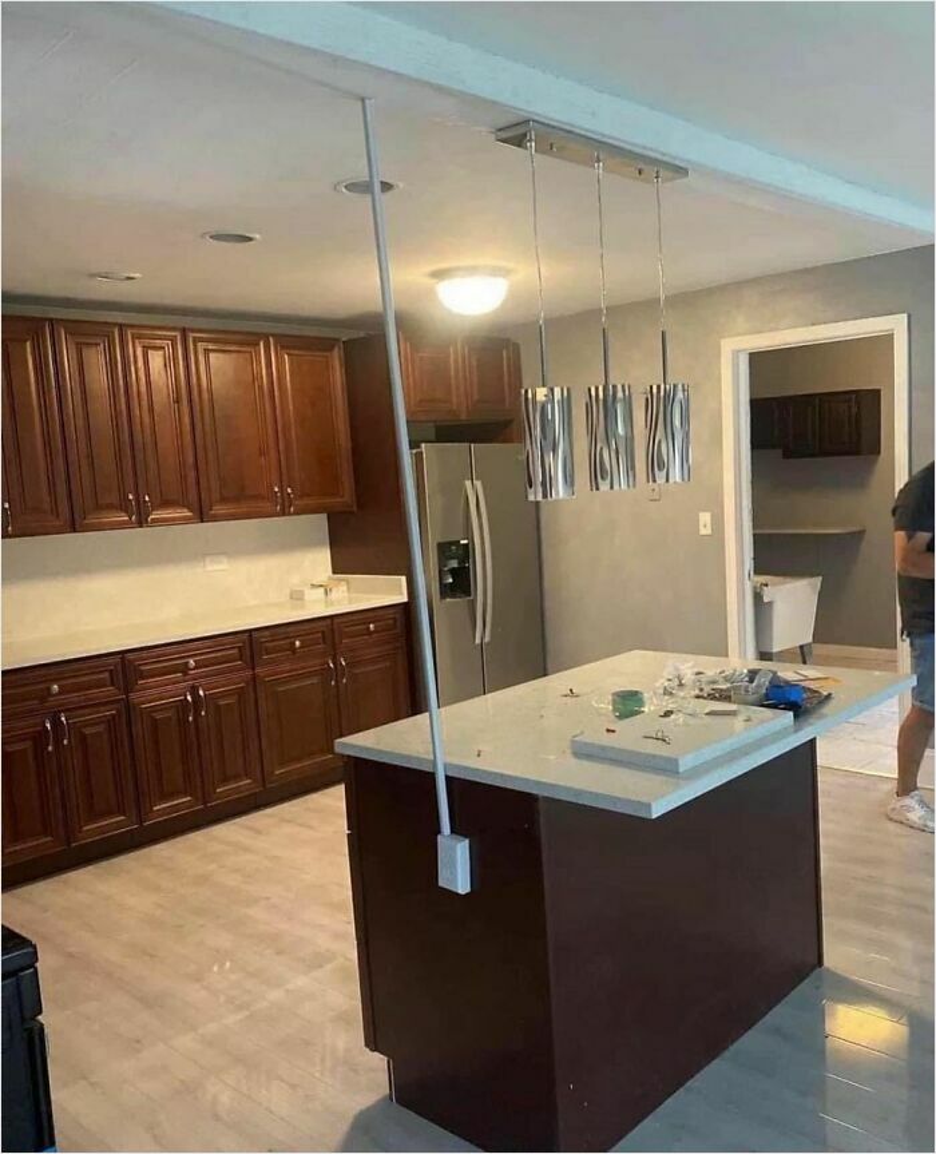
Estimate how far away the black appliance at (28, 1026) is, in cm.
136.4
